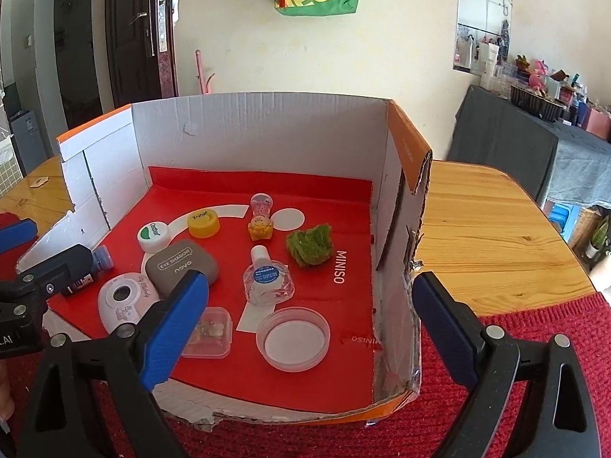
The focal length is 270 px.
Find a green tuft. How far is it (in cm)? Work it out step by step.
Position in the image: (311, 242)
Endpoints: (289, 252), (331, 241)
Size in the image = √((331 - 289)² + (252 - 241)²) = 43 px
Actual size ≈ 3.2 cm
Distance from the camera = focal length · actual size / size in the image = 270 · 3.2 / 43 = 20.1 cm
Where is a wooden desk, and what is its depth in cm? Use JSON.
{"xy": [487, 227], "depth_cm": 24.5}
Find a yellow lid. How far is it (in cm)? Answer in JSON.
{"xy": [204, 223], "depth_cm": 22.3}
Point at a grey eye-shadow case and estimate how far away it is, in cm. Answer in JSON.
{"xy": [181, 264], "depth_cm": 17.2}
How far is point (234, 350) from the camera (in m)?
0.14
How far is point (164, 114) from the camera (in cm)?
24.7
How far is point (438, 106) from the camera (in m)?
1.11
